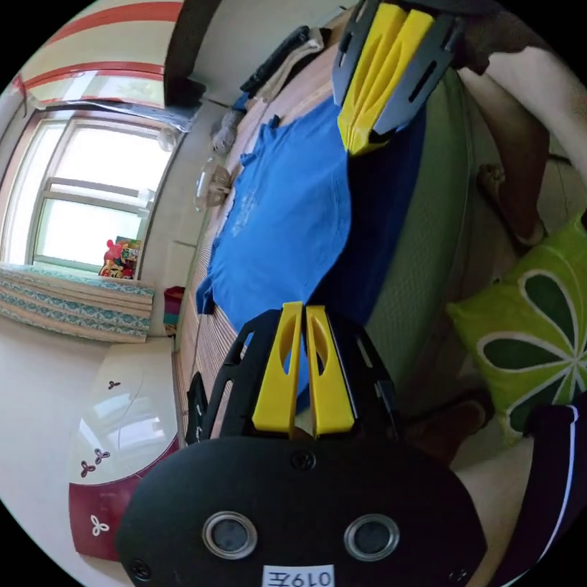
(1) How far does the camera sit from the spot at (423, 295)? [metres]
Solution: Depth: 0.254 m.
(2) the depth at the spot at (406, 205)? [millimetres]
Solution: It's about 241 mm away.
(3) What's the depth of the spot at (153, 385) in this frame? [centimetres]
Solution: The spot at (153, 385) sits about 131.5 cm away.
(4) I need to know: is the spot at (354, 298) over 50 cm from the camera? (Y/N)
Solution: N
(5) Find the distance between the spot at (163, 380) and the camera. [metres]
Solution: It's about 1.424 m away.
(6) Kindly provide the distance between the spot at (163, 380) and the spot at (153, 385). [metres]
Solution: About 0.113 m, straight-line.
